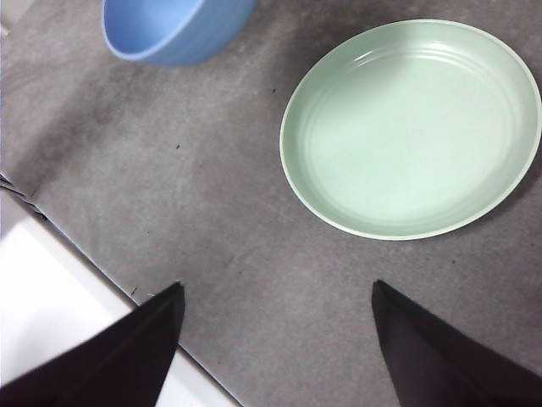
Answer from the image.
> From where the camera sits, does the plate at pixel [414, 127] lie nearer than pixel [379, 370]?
Nope
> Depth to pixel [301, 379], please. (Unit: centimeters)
Roughly 29.1 centimeters
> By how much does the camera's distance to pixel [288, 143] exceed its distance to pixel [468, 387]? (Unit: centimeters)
Roughly 27.4 centimeters
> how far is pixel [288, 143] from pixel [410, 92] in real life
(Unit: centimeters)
Roughly 11.7 centimeters
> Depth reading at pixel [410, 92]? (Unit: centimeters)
Roughly 34.2 centimeters
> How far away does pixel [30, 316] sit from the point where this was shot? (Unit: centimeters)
Roughly 40.6 centimeters
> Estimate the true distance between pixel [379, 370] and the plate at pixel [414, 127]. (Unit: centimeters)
Roughly 19.8 centimeters
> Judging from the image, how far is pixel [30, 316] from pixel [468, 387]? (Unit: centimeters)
Roughly 45.7 centimeters
